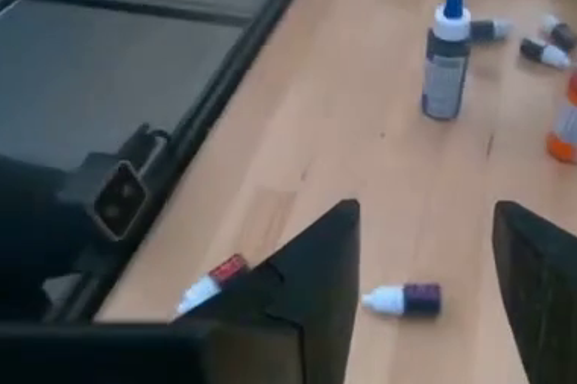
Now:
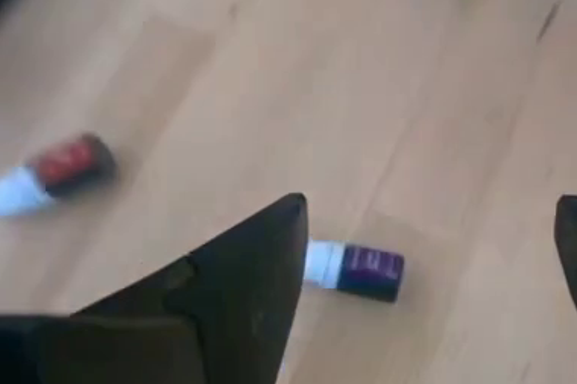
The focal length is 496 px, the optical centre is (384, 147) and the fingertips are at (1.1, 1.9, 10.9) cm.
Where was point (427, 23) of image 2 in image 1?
[418, 160]
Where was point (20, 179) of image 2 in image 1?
[204, 284]
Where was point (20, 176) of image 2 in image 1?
[204, 282]
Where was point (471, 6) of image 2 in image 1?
[441, 146]
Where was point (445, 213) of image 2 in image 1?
[458, 262]
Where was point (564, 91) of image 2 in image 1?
[511, 180]
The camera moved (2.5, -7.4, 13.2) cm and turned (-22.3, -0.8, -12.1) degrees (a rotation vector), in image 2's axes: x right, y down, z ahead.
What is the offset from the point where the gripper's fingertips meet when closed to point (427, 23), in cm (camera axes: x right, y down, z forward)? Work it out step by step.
Match in image 1: (418, 160)
Lens distortion: small
Corrected for the turn = (418, 160) rotated by (22.3, 0.8, 12.1) degrees = (445, -32)
Disparity in y = -32 - 23 = -55 px
Pixels from centre = -32 - 147 = -179 px
Depth = (focal length * move down - pixels from centre * move ahead) / disparity = (496 * (-7.4) - (-179) * 13.2) / (-55) = (-3670.4 - (-2362.8)) / (-55) = -1307.6 / (-55) = 23.8 cm
Right of the camera = (x - centre x) * depth / focal length = (427 - 384) * 23.8 / 496 = 2.1 cm
Down from the camera = (y - centre y) * depth / focal length = (23 - 147) * 23.8 / 496 = -6.0 cm
From the fingertips = (right, down, depth) - fingertips = (2.1, -6.0, 23.8) - (1.1, 1.9, 10.9) = (1.0, -7.9, 12.9) cm
Between the fingers? no
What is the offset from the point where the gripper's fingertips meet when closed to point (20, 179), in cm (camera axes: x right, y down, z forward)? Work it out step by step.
Match in image 1: (204, 284)
Lens distortion: small
Corrected for the turn = (204, 284) rotated by (22.3, 0.8, 12.1) degrees = (211, 49)
Disparity in x = 211 - 20 = 191 px
Pixels from centre = 211 - 384 = -173 px
Depth = (focal length * move right - pixels from centre * move ahead) / disparity = (496 * 2.5 - (-173) * 13.2) / 191 = (1240 - (-2283.6)) / 191 = 3523.6 / 191 = 18.4 cm
Right of the camera ≈ -13.7 cm
Down from the camera ≈ 1.2 cm
From the fingertips = (right, down, depth) - fingertips = (-13.7, 1.2, 18.4) - (1.1, 1.9, 10.9) = (-14.8, -0.7, 7.5) cm
Between the fingers? no
